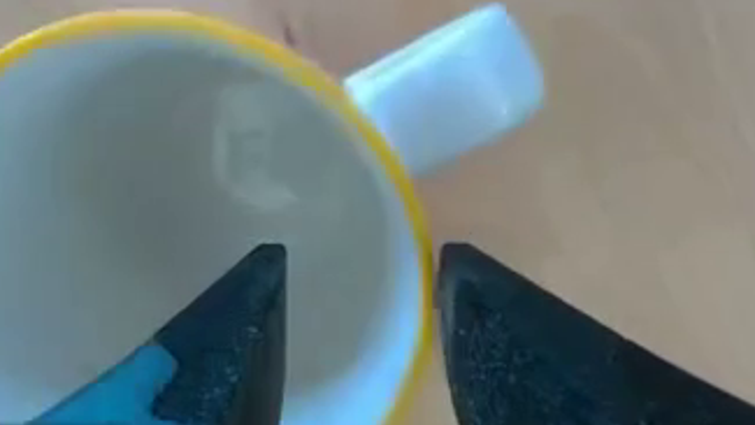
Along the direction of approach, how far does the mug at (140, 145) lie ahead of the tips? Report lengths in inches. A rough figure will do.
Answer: 3in.
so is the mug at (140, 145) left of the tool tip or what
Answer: Yes.
